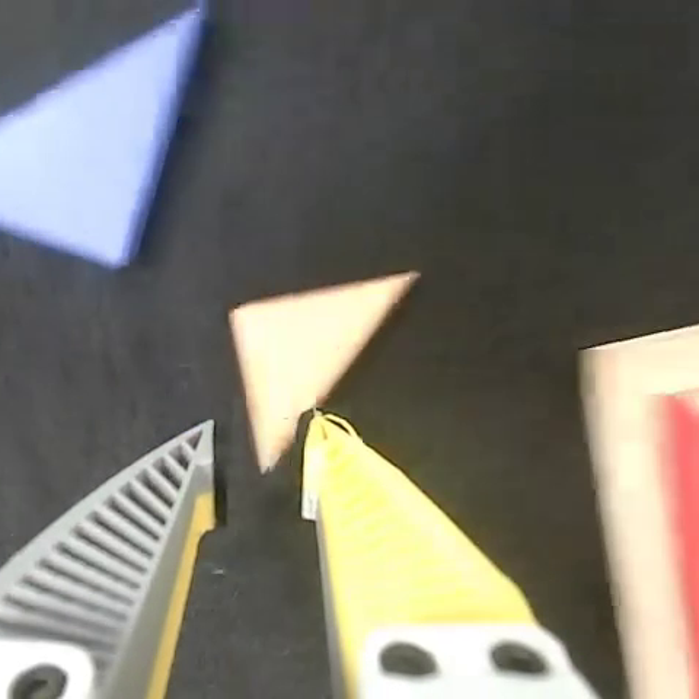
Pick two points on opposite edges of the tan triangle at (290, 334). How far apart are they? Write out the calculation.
Actual size ≈ 2.6 cm
Endpoints: (249, 303), (343, 374)
Apparent size = √((343 − 249)² + (374 − 303)²) = 118 px
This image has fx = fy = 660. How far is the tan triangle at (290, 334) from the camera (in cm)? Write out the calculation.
Distance from the camera = focal length × actual size ÷ apparent size = 660 × 2.6 ÷ 118 = 14.5 cm
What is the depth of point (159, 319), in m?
0.15
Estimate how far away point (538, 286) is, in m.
0.14
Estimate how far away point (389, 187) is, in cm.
13.7
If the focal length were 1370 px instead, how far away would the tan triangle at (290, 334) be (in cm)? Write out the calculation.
Distance from the camera = focal length × actual size ÷ apparent size = 1370 × 2.6 ÷ 118 = 30.2 cm
